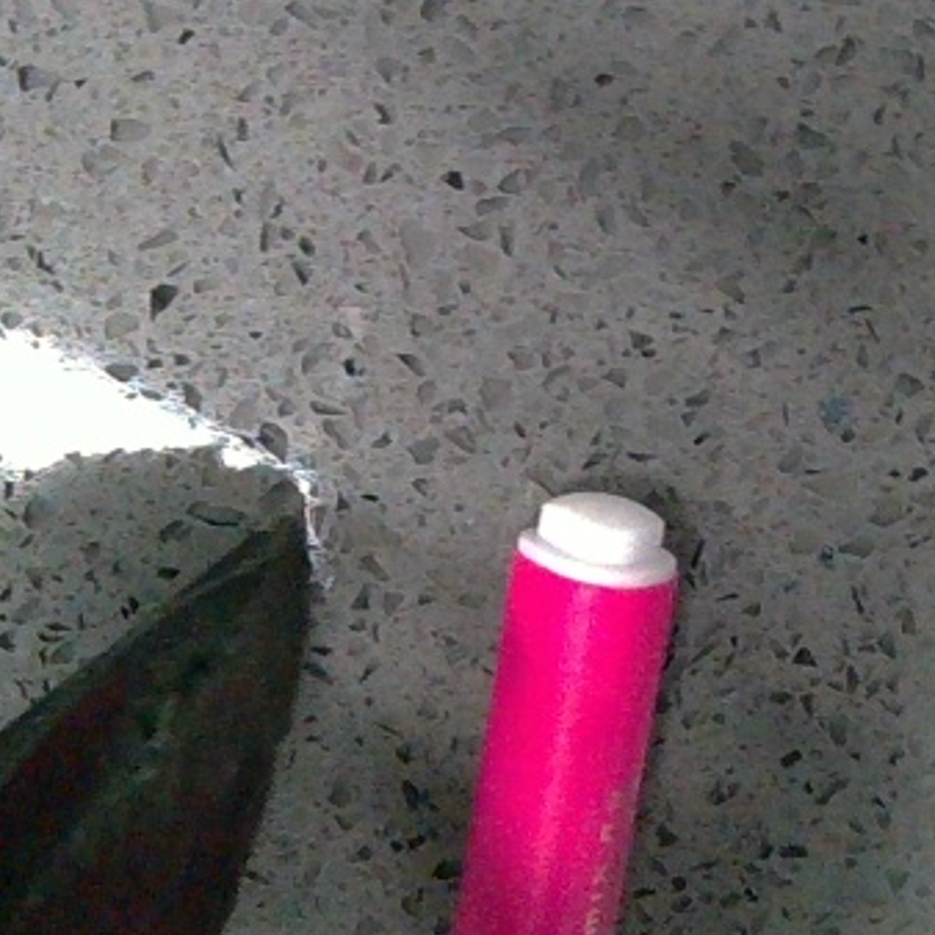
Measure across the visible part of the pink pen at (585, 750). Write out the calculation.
Physical size ≈ 1.4 cm
Endpoints: (488, 735), (647, 760)
Apparent size = √((647 − 488)² + (760 − 735)²) = 161 px
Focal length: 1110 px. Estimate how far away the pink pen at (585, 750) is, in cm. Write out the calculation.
Distance = focal length × physical size / apparent size = 1110 × 1.4 / 161 = 9.7 cm
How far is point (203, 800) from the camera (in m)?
0.078
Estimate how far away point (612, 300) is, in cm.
10.4
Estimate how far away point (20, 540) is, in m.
0.095
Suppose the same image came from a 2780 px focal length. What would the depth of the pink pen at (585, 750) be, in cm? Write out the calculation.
Distance = focal length × physical size / apparent size = 2780 × 1.4 / 161 = 24.2 cm
